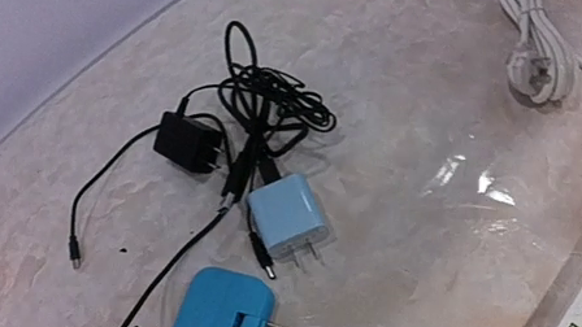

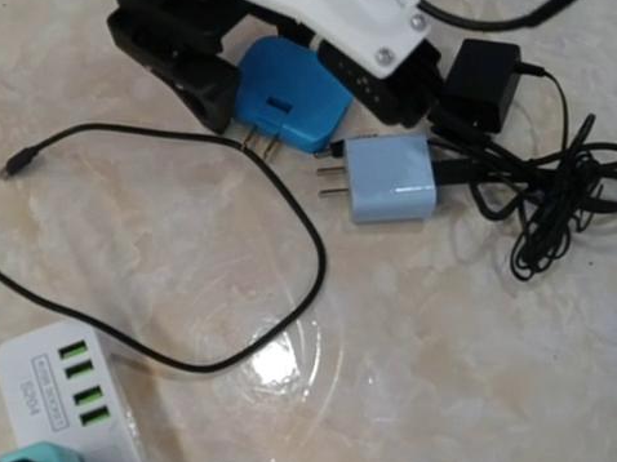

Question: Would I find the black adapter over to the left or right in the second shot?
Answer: right

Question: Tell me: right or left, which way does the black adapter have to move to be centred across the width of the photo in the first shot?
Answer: right

